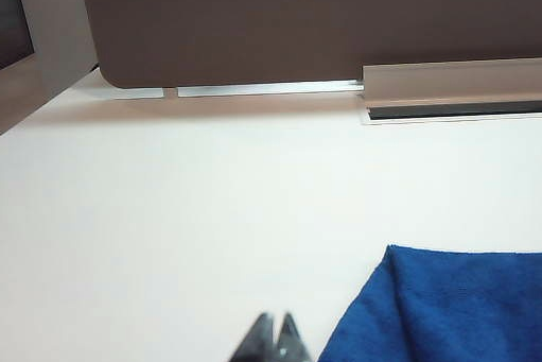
- How far is it from the fingertips to the blue rag at [494, 319]?
- 26.5 cm
